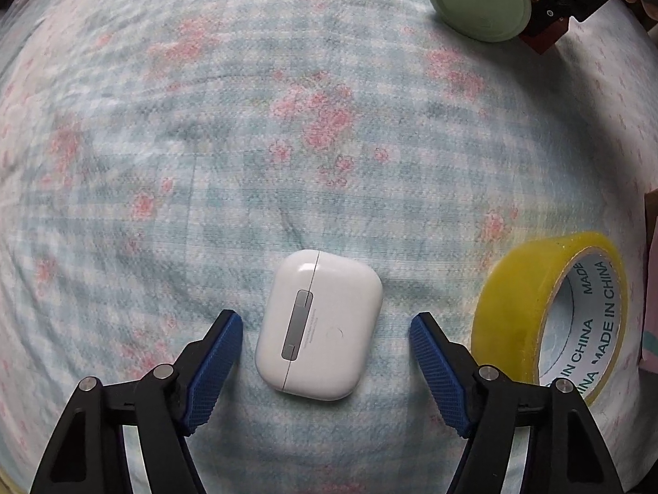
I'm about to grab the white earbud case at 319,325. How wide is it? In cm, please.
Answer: 4.1
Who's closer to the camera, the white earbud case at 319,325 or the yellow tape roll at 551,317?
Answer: white earbud case
